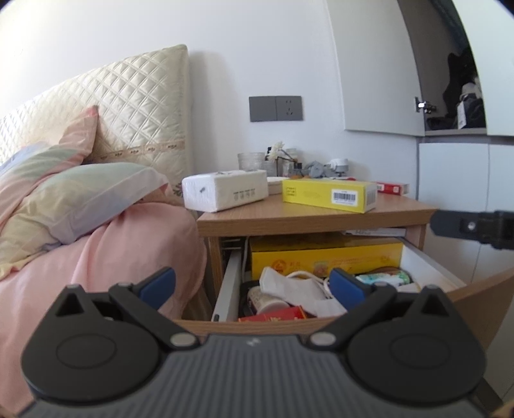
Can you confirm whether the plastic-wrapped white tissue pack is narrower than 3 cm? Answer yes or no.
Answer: No
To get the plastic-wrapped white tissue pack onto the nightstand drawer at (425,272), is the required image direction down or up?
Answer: down
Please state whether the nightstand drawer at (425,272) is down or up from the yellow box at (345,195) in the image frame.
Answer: down
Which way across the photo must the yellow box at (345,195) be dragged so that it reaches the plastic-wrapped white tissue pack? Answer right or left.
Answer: left
